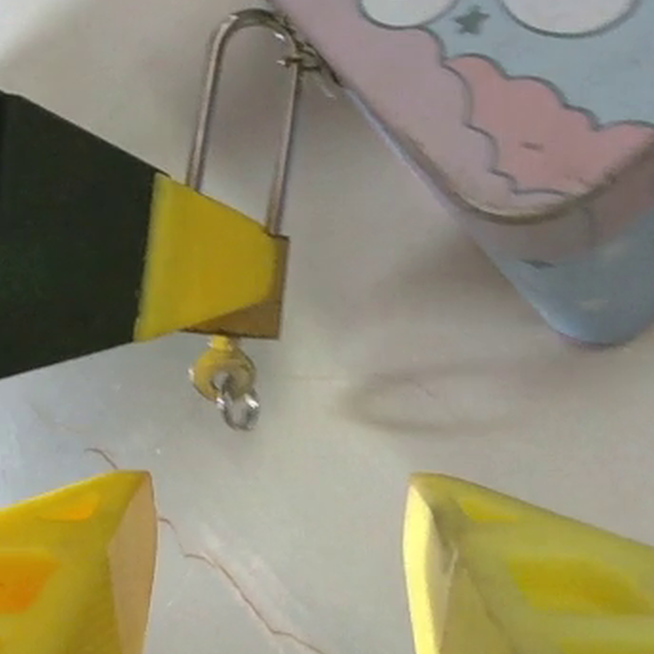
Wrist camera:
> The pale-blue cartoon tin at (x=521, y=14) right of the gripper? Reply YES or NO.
YES
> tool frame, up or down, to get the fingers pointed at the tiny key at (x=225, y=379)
down
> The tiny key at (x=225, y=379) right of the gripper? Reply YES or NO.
NO
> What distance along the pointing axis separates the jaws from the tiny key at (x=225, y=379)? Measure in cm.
9.6
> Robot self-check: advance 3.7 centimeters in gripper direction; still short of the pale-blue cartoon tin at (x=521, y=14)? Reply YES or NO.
YES
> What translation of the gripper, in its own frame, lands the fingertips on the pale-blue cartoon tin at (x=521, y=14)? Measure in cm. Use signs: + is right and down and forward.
(4.0, -5.1, 5.8)
